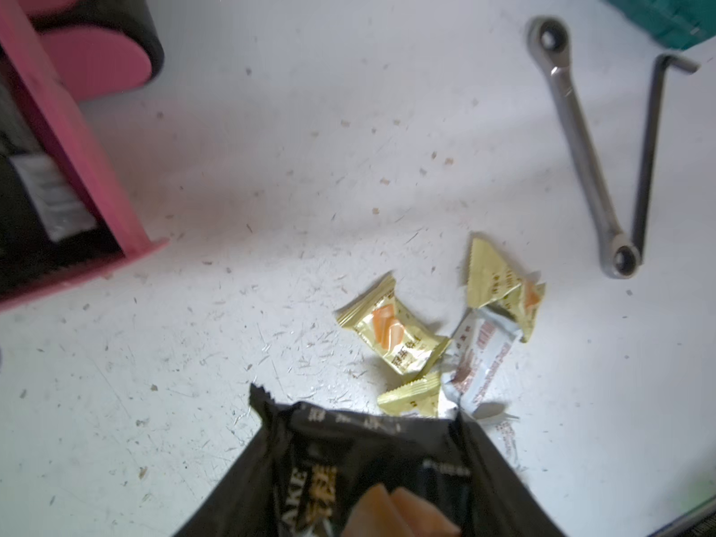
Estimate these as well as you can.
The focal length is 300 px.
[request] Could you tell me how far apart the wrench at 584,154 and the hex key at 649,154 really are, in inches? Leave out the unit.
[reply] 3.0
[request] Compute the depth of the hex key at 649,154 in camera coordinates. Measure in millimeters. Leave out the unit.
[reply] 274
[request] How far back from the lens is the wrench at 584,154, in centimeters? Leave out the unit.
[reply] 26.3
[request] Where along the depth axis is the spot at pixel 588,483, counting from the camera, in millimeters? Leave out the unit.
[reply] 267
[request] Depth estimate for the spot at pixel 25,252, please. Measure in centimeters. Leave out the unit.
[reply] 10.5
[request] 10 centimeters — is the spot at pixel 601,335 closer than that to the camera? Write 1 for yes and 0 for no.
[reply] 0
